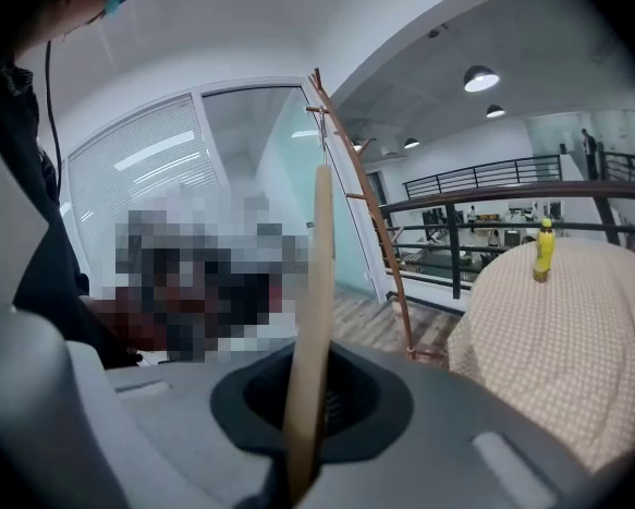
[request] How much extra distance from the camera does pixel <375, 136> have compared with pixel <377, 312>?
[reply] 2.27m
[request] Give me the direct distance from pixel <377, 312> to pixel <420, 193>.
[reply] 7.28m
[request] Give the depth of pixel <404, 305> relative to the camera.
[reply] 0.77m
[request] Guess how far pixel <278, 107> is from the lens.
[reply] 1.51m
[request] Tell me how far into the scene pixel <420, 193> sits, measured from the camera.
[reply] 6.61m
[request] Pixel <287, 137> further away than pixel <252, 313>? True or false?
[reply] True
